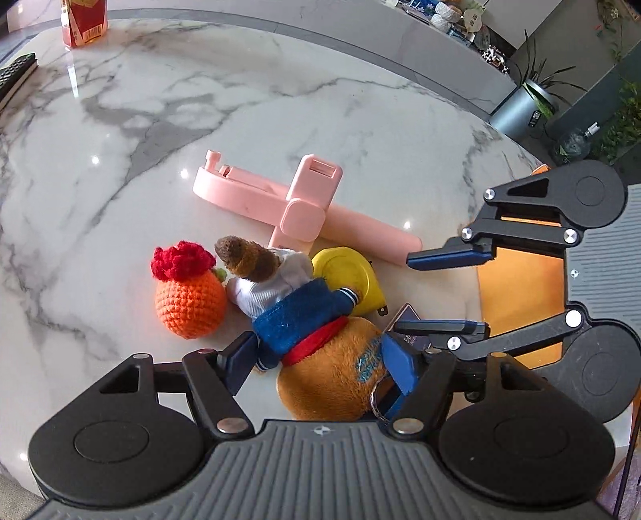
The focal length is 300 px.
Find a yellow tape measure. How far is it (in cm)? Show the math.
Location: (348, 268)
Edge pixels: (322, 249), (379, 309)
Span in the image = sqrt((379 - 322)^2 + (309 - 249)^2) = 83 px
Physical span: about 5.7 cm
Depth = focal length * physical span / span in the image = 300 * 5.7 / 83 = 20.6 cm
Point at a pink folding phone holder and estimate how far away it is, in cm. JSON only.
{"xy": [256, 192], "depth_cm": 18.0}
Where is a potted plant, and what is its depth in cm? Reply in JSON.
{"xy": [533, 92], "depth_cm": 114.9}
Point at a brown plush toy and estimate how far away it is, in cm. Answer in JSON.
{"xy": [329, 372], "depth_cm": 13.9}
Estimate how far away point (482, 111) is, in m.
1.524
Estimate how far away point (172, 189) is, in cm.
20.2
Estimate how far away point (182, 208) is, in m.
0.199
